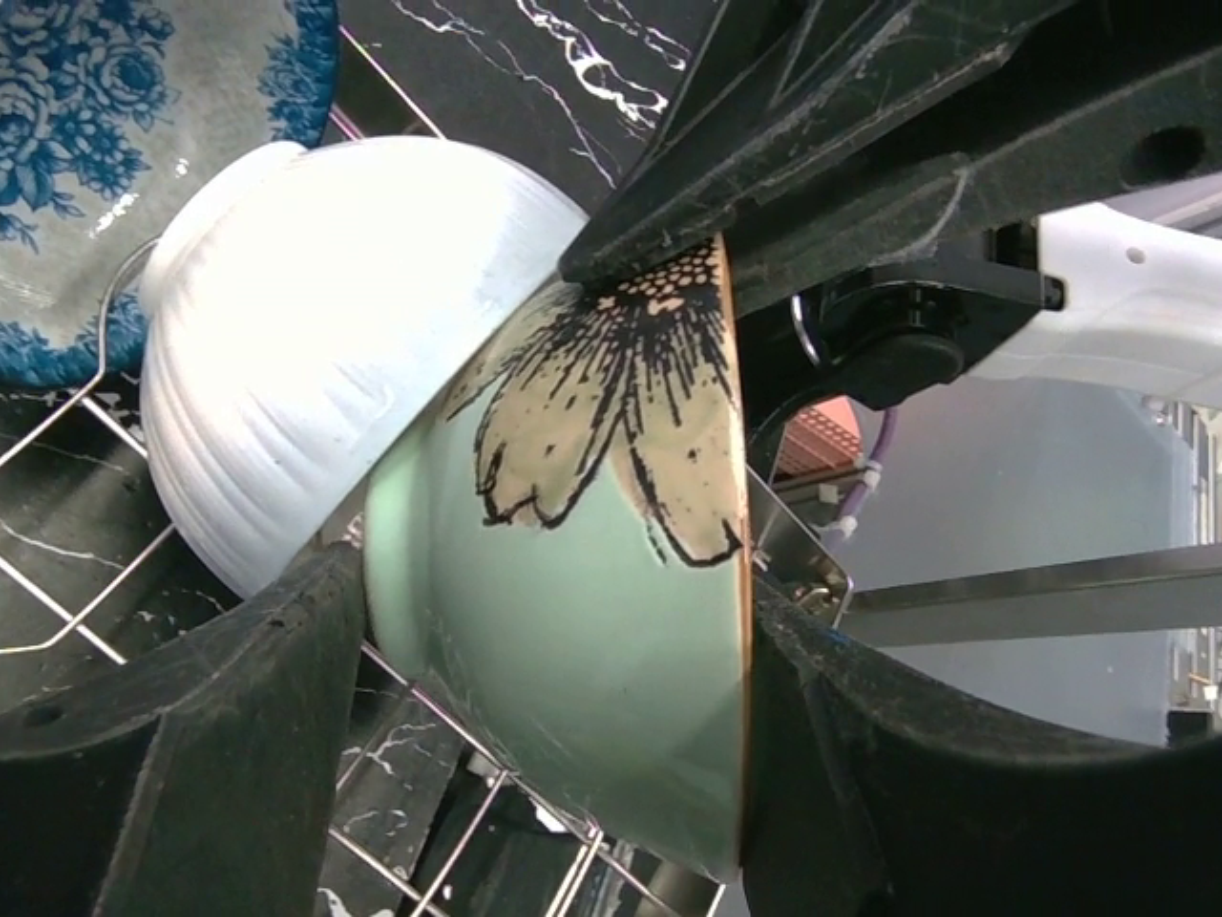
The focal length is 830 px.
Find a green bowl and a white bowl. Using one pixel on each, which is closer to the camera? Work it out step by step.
Green bowl: at (560, 495), depth ≈ 11.4 cm
White bowl: at (346, 262), depth ≈ 15.2 cm
Compare the depths: 11.4 < 15.2
Closer to the camera: green bowl
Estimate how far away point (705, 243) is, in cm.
12.3
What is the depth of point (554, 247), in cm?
15.6
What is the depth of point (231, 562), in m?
0.163
